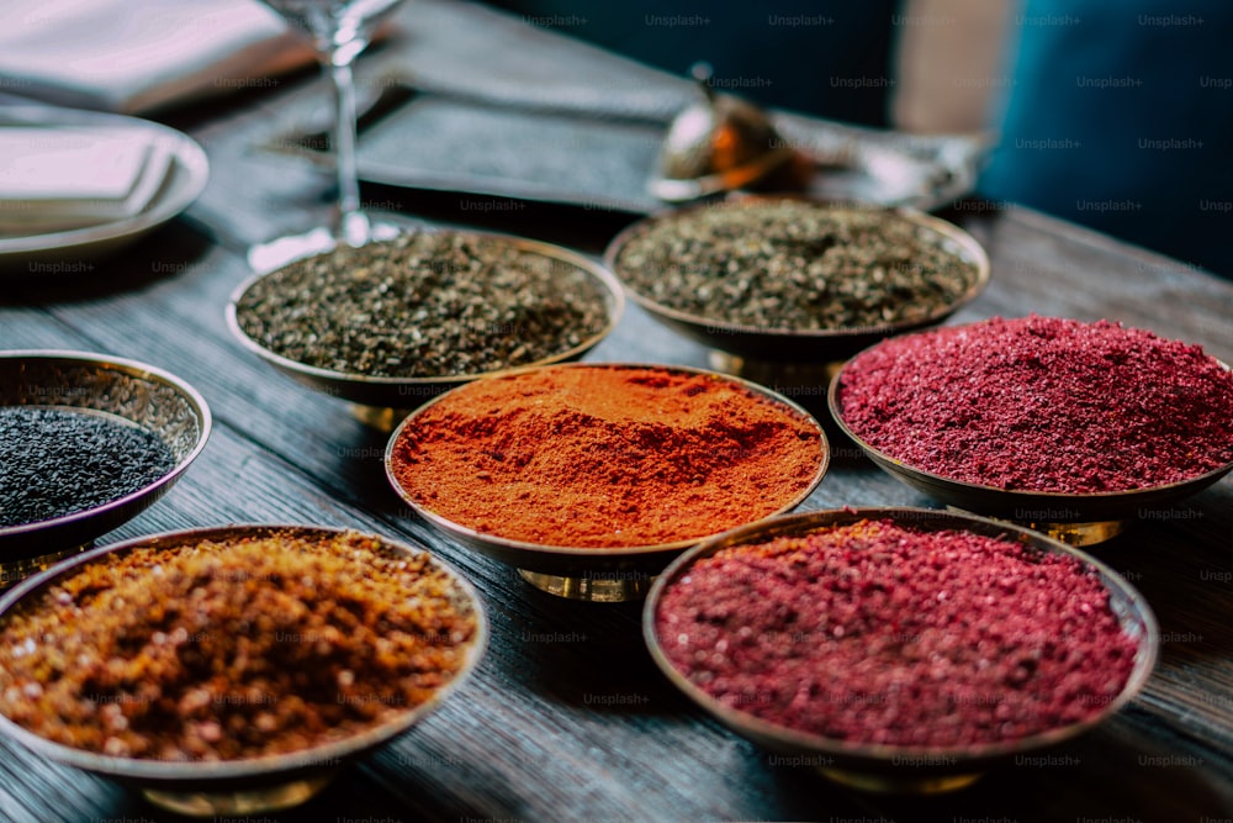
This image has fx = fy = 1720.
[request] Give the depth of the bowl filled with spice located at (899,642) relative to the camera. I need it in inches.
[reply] That's 15.6 in.
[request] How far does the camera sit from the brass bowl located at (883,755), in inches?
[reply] The brass bowl located at (883,755) sits about 14.5 in away.
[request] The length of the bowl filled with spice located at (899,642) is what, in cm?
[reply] 11.8 cm, roughly.
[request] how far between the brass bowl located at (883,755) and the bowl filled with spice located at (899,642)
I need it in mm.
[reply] I get 37 mm.
